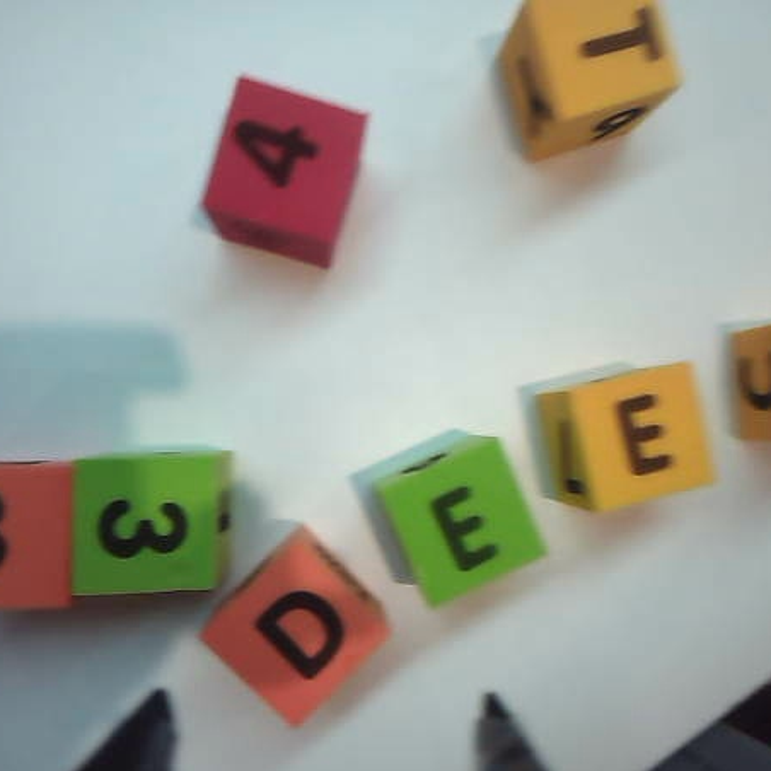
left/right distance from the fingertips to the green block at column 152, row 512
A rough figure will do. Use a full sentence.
The side-to-side move that centers the gripper on the green block at column 152, row 512 is 3 inches left.
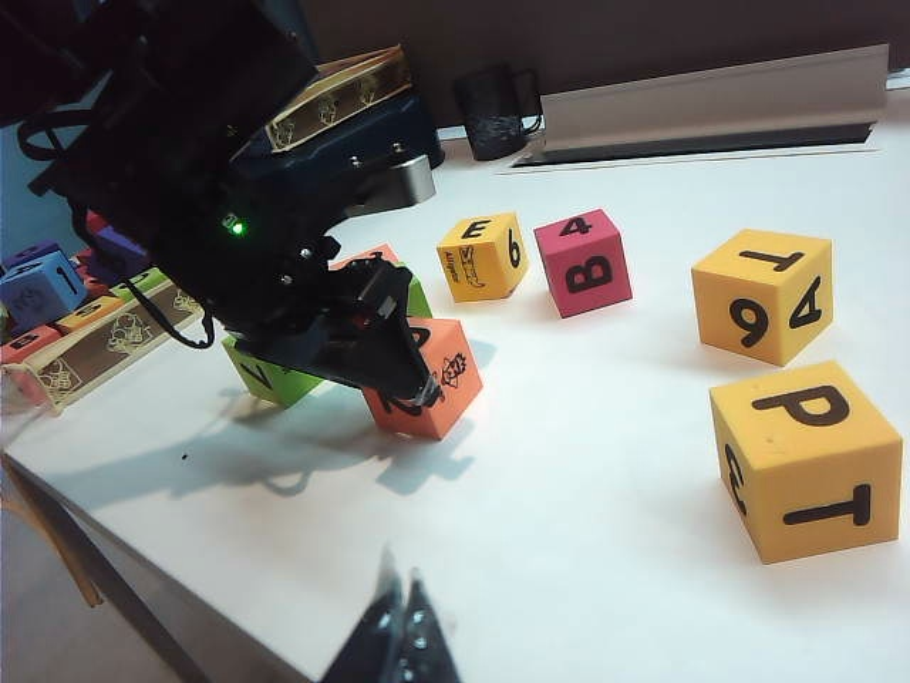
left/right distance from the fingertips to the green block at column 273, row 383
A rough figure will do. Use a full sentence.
The side-to-side move that centers the gripper on the green block at column 273, row 383 is 5 inches left.
